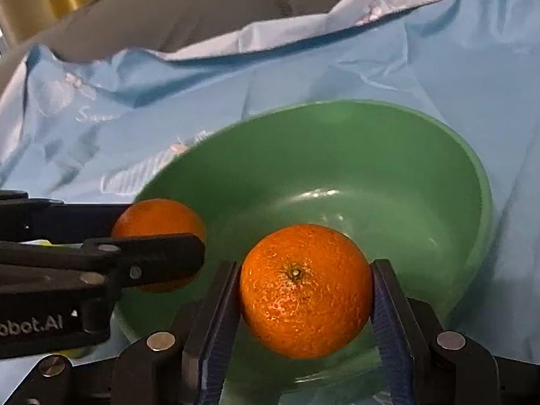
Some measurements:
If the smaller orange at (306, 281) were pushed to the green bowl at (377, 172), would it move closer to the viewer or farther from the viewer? farther
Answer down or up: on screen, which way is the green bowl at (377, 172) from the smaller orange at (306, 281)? up
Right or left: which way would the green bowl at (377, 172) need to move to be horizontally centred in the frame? left
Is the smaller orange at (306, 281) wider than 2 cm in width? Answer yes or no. yes
